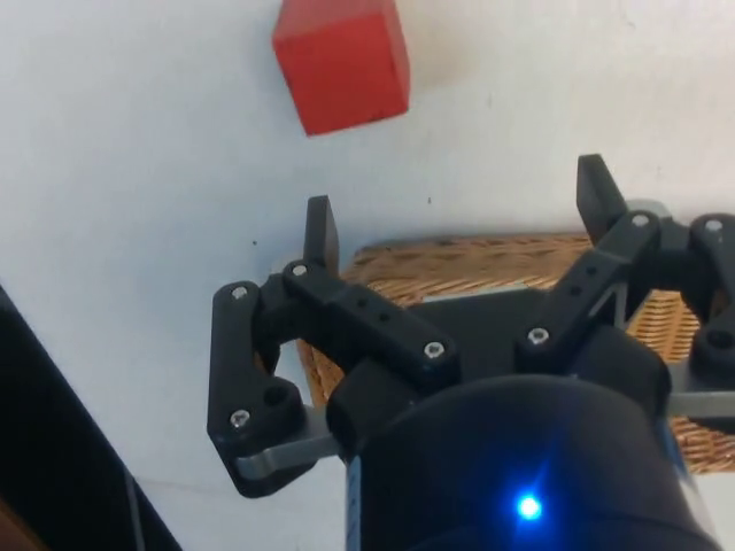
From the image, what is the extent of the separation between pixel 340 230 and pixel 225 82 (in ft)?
0.364

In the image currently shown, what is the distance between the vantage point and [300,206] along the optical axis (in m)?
0.416

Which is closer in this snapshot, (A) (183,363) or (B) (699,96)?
(B) (699,96)

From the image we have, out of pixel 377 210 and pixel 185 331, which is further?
pixel 185 331

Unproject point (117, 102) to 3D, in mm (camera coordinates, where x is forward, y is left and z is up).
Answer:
(377, 135, 99)

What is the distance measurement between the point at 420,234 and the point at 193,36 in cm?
16.9

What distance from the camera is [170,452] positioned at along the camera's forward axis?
60.8 cm

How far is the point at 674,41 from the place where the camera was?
337 millimetres

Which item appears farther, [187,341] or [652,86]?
[187,341]

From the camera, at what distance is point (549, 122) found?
1.214 ft

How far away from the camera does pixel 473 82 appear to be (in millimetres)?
357

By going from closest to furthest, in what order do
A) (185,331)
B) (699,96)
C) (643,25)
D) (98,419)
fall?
(643,25) → (699,96) → (185,331) → (98,419)

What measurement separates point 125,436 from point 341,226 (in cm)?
30.2

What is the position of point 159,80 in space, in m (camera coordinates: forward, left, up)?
(0.366, 0.110, 0.108)

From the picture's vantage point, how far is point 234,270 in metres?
0.456

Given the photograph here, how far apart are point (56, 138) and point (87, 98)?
3.6 centimetres

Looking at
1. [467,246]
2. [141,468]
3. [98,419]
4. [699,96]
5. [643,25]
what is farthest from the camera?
[141,468]

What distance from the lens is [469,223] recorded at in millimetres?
418

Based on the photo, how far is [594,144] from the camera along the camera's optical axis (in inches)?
14.87

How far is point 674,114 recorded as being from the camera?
0.363 meters

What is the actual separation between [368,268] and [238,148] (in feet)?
0.324

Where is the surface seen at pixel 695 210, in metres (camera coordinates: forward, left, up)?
(0.404, -0.187, 0.045)

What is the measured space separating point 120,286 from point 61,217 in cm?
6.1
